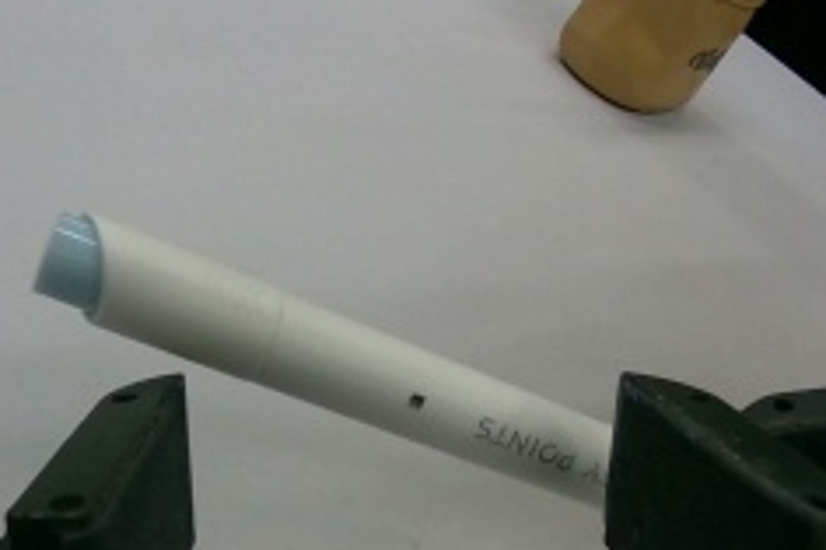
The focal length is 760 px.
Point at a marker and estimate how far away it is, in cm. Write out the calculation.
Position in the image: (334, 376)
Edges: (312, 404), (346, 319)
Span in the image = sqrt((346 - 312)^2 + (404 - 319)^2) = 92 px
True span: about 1.2 cm
Depth = focal length * true span / span in the image = 760 * 1.2 / 92 = 9.9 cm
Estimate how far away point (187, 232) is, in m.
0.212
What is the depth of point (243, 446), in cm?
17.2
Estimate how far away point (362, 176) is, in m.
0.260
